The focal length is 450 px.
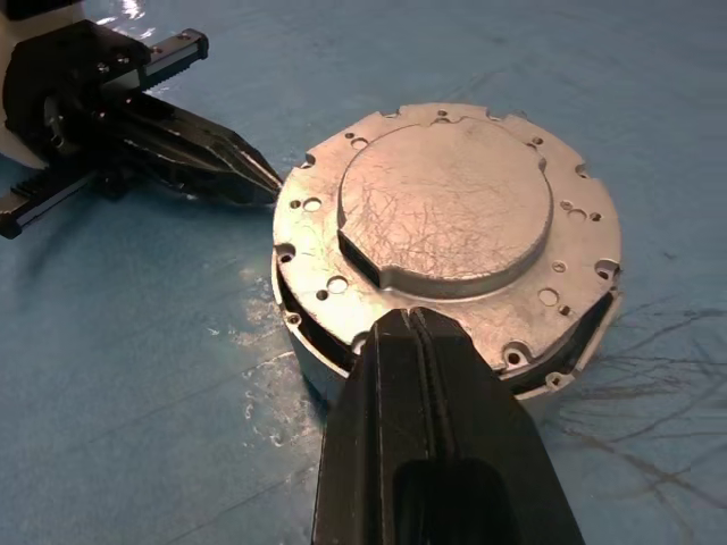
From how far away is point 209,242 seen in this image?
0.18 meters

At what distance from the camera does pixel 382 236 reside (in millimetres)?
110

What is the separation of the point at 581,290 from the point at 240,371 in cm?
10.2

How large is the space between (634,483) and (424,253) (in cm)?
8.2

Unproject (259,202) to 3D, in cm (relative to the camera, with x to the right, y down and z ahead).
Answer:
(-4.0, -2.9, 18.0)

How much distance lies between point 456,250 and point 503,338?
0.076ft

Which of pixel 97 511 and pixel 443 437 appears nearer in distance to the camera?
pixel 443 437

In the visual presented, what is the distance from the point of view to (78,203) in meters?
0.20

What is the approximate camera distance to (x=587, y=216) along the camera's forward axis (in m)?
0.11

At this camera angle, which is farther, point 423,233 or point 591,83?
point 591,83

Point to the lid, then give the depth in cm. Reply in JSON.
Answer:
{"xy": [449, 243], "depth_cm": 10.7}

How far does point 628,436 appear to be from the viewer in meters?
0.12

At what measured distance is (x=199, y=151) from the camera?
0.17m

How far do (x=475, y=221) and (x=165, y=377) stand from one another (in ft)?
0.35

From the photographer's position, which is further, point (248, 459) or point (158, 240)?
point (158, 240)

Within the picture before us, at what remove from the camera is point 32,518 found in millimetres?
118

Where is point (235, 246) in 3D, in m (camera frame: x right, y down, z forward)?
(-0.049, -0.011, 0.177)

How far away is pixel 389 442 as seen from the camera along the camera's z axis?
2.39 inches
